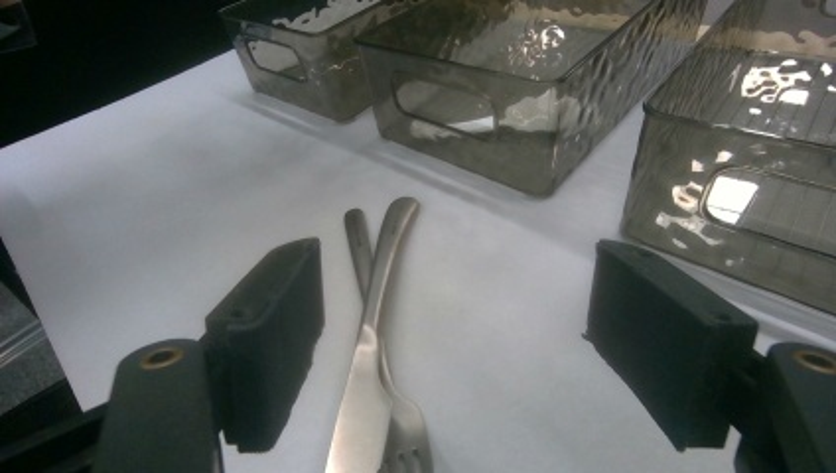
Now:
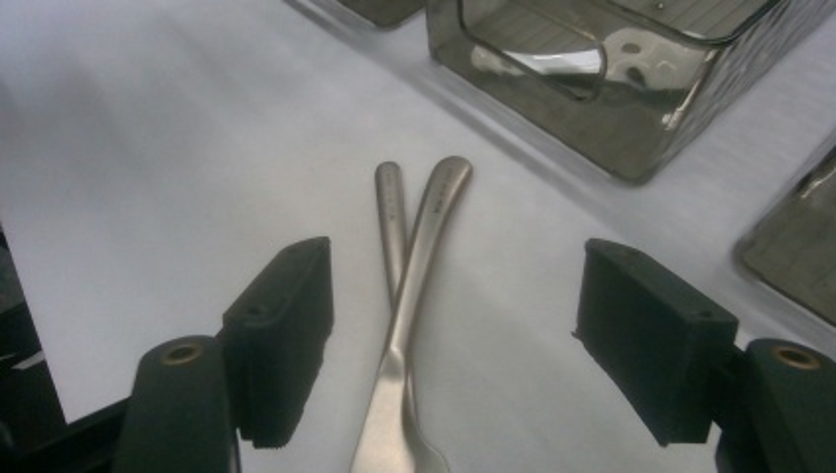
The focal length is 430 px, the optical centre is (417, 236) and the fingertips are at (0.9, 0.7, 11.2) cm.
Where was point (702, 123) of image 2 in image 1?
[580, 146]
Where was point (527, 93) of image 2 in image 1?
[455, 149]
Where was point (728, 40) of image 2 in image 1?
[563, 78]
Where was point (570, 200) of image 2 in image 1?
[497, 214]
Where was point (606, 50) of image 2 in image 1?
[494, 102]
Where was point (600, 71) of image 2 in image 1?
[496, 119]
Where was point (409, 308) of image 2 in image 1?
[377, 297]
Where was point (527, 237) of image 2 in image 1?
[467, 244]
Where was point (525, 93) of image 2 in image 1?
[453, 149]
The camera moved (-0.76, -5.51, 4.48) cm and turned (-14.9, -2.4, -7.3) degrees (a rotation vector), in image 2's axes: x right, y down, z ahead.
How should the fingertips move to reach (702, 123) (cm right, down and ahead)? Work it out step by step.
Same point in image 1: (580, 146)
Lens distortion: small
Corrected for the turn = (580, 146) rotated by (14.9, 2.4, 7.3) degrees = (636, 43)
Parallax in y = 43 - 123 = -80 px
Pixels from centre = 43 - 236 = -193 px
Depth = (focal length · move down - pixels from centre · move ahead) / parallax = (430 · (-5.51) - (-193) · 4.48) / (-80) = (-2369.3 - (-864.64)) / (-80) = -1504.66 / (-80) = 18.8 cm
Right of the camera ≈ 12.6 cm
Down from the camera ≈ -5.0 cm
Offset = (right, down, depth) - fingertips = (12.6, -5.0, 18.8) - (0.9, 0.7, 11.2) = (11.7, -5.7, 7.6) cm
Between the fingers? no
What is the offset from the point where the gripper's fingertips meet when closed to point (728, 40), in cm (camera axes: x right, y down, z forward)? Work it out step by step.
Same point in image 1: (563, 78)
Lens distortion: small
Corrected for the turn = (563, 78) rotated by (14.9, 2.4, 7.3) degrees = (636, -44)
Parallax in x = 636 - 728 = -92 px
Pixels from centre = 636 - 417 = 219 px
Depth = (focal length · move right - pixels from centre · move ahead) / parallax = (430 · (-0.76) - 219 · 4.48) / (-92) = (-326.8 - 981.12) / (-92) = -1307.92 / (-92) = 14.2 cm
Right of the camera ≈ 10.4 cm
Down from the camera ≈ -6.6 cm
Offset = (right, down, depth) - fingertips = (10.4, -6.6, 14.2) - (0.9, 0.7, 11.2) = (9.5, -7.3, 3.0) cm
Between the fingers? no
